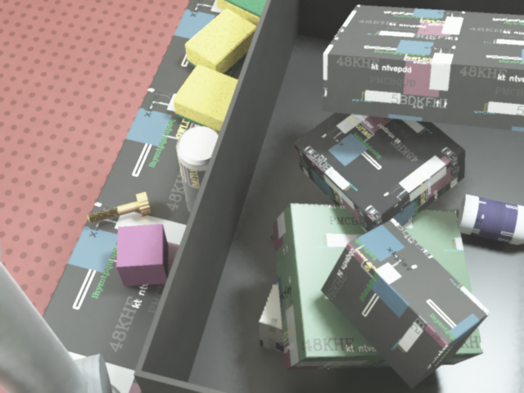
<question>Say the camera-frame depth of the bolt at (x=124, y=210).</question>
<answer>I'd say 940 millimetres.</answer>
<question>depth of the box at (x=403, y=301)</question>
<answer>Somewhere near 651 millimetres.</answer>
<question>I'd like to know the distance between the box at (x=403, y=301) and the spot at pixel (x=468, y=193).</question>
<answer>About 357 millimetres, straight-line.</answer>
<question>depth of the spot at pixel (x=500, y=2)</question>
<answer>Estimated at 965 millimetres.</answer>
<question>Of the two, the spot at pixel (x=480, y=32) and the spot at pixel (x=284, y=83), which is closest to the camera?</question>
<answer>It's the spot at pixel (x=480, y=32).</answer>
